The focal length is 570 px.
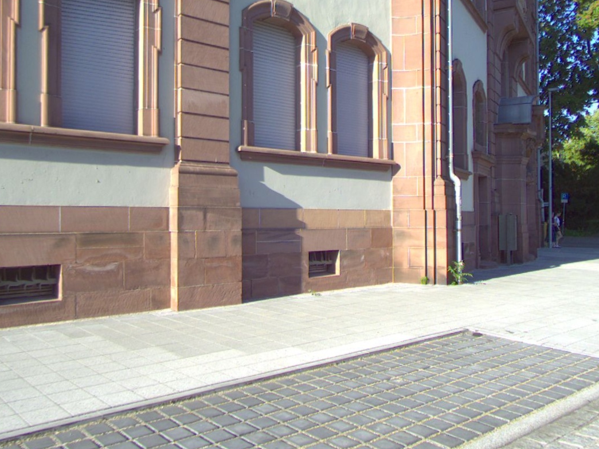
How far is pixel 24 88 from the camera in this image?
695cm

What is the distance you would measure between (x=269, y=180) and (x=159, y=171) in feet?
6.90

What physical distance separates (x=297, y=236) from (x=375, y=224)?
2.09 m

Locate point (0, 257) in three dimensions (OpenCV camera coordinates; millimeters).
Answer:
(-3665, 394, 6730)

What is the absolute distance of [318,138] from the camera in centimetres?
1048

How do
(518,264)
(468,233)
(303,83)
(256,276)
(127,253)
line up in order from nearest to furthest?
(127,253)
(256,276)
(303,83)
(468,233)
(518,264)

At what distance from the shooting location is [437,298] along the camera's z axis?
9.60 metres

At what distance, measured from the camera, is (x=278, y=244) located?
385 inches

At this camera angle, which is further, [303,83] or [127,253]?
[303,83]

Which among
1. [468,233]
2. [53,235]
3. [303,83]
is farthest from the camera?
[468,233]

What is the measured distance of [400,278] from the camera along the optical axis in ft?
39.1

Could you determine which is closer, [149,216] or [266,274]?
[149,216]

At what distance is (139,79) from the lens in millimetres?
8179

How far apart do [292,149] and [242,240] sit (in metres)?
1.88

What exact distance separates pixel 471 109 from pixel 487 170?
2.16 meters

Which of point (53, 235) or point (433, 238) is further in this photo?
point (433, 238)

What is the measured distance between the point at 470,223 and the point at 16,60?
11.2 meters

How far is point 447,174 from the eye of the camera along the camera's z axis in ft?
39.7

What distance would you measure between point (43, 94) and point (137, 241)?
2290mm

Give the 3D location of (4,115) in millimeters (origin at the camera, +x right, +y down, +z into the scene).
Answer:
(-3675, -1308, 6792)

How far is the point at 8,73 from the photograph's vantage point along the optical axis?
679 centimetres

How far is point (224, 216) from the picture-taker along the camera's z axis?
345 inches

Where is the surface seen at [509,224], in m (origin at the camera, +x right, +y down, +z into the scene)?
(6.08, -0.02, 17.15)
